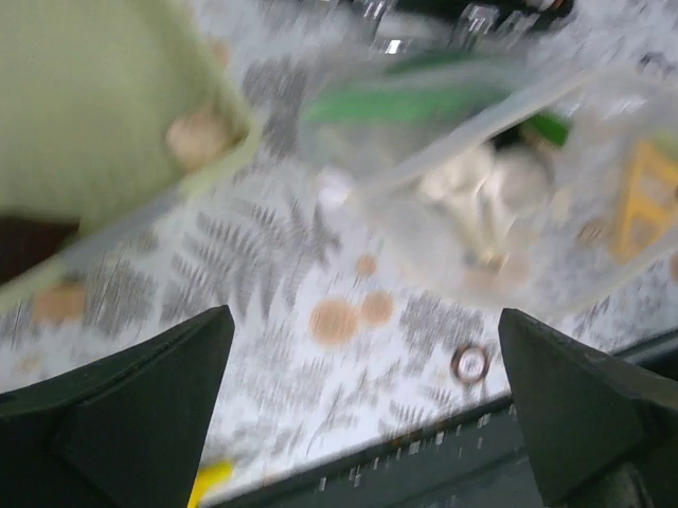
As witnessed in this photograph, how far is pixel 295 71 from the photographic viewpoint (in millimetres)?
388

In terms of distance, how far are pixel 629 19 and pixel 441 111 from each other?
1.005ft

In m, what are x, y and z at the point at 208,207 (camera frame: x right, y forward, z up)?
(-0.104, 0.371, 0.037)

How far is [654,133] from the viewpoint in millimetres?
476

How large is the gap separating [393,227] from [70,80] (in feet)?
0.90

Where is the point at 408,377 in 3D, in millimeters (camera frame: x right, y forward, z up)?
(63, 410, -112)

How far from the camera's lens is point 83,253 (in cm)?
27.7

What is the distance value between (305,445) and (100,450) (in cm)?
33.5

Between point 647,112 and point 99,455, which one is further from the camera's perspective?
point 647,112

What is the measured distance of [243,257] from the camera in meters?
0.38

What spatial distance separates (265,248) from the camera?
38.2 cm

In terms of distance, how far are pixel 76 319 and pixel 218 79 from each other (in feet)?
0.67

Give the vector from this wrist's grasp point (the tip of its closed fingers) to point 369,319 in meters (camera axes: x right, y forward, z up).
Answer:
(0.019, 0.252, -0.037)

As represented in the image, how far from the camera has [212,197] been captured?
1.221ft

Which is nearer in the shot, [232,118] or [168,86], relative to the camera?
[232,118]

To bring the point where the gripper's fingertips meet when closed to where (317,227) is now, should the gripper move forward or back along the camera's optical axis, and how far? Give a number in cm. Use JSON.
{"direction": "forward", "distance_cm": 24.3}

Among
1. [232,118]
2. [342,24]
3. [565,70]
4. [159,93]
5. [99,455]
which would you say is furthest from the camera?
[565,70]

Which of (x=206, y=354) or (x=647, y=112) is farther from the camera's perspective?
(x=647, y=112)

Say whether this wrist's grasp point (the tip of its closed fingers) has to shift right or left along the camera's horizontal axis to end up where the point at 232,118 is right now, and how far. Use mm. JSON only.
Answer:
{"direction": "left", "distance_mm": 82}

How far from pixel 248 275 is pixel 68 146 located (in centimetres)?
16.1

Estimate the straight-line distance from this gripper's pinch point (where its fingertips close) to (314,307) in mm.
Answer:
245

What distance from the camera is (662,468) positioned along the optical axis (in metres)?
0.06

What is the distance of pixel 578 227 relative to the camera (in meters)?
0.45

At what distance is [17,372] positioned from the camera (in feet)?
1.12

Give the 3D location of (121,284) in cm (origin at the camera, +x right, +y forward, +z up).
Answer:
(-16.5, 35.7, -2.3)

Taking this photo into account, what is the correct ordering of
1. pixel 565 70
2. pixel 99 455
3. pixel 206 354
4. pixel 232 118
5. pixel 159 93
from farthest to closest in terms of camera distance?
pixel 565 70, pixel 159 93, pixel 232 118, pixel 206 354, pixel 99 455

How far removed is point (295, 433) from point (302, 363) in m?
0.06
